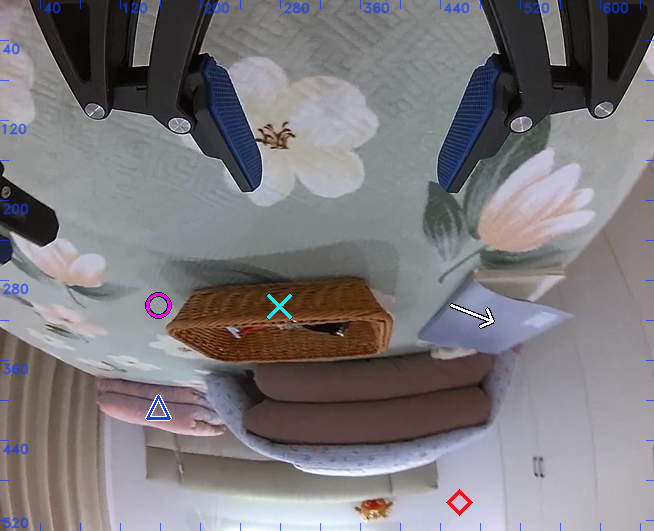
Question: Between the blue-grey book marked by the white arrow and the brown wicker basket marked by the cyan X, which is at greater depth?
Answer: blue-grey book

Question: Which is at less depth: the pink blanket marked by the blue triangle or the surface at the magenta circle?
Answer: surface at the magenta circle

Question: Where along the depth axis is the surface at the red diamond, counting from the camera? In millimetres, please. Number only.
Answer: 1439

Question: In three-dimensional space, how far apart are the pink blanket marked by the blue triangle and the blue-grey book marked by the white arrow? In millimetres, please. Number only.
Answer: 1403

